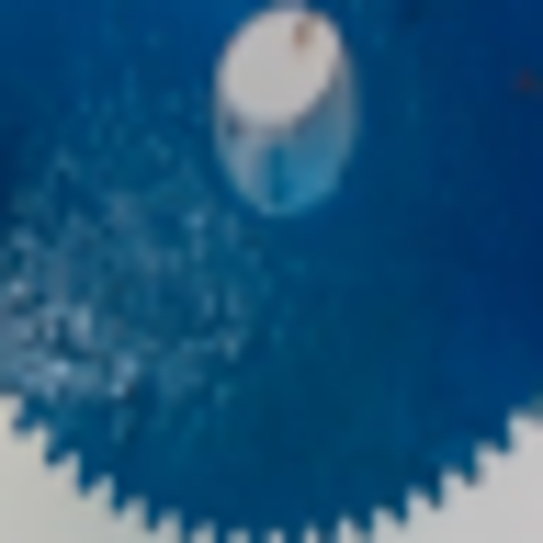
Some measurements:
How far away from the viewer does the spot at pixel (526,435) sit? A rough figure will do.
~11 inches
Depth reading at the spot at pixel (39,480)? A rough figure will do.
~10 inches
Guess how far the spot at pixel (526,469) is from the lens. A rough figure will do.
~11 inches
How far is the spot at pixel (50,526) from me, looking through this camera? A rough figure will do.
~10 inches
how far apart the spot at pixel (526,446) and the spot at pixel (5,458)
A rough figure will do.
~7 inches
